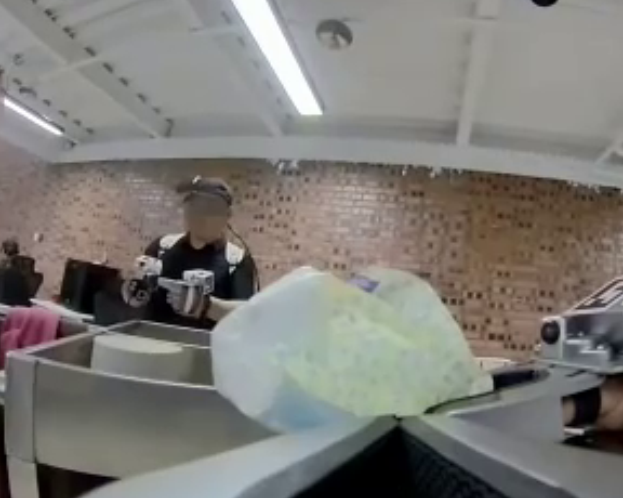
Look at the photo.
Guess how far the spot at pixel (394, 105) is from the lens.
roughly 211 cm
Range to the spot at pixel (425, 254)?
roughly 212 cm
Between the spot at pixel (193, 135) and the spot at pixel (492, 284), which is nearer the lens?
the spot at pixel (492, 284)
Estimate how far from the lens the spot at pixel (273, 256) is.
roughly 234 cm
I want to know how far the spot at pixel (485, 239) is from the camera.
roughly 204 cm
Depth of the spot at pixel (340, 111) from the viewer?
roughly 232 cm
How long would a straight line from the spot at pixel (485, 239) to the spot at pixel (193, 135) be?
roughly 245 cm
